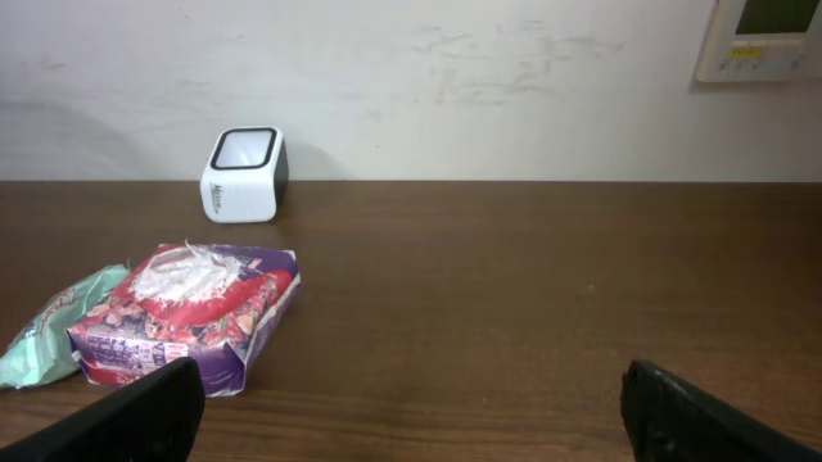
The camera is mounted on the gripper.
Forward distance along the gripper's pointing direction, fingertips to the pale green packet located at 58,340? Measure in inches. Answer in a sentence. The pale green packet located at 58,340 lies ahead of the gripper tips, along the gripper axis, by 6.1 in.
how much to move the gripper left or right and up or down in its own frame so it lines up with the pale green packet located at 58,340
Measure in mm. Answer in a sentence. It's 242 mm left and 117 mm down in the gripper's frame.
